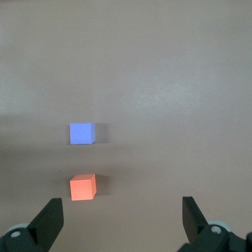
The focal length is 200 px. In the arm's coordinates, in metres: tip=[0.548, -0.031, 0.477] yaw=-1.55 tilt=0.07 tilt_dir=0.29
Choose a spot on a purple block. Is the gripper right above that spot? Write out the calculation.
Purple block: pixel (82, 133)
Spot straight below the gripper: (134, 138)
Error right in the picture: about -0.149 m
Error up in the picture: about 0.024 m
Picture right, in the arm's axes = (cos(yaw), sin(yaw)) = (cos(-1.55), sin(-1.55)) = (0.021, -1.000)
Picture up, in the arm's axes = (-sin(yaw), cos(yaw)) = (1.000, 0.021)
Move = error right * picture right + error up * picture up = -0.149 * (0.021, -1.000) + 0.024 * (1.000, 0.021) = (0.021, 0.150) m
Goal = tip + move = (0.548, -0.031) + (0.021, 0.150) = (0.569, 0.119) m
Distance to move = sqrt(0.021^2 + 0.150^2) = 0.151 m
Lined up (within 0.02 m)? 0.151 >= 0.02, so no
